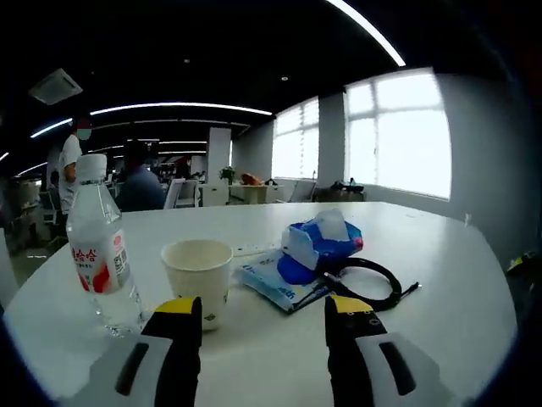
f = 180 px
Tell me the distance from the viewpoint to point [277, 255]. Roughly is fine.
1 ft
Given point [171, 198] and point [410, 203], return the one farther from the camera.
point [410, 203]
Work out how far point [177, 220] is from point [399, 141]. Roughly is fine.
8 ft
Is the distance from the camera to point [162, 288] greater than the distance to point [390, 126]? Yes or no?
no
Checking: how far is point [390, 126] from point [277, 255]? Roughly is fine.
9 ft
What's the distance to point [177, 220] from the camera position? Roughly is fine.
2 ft
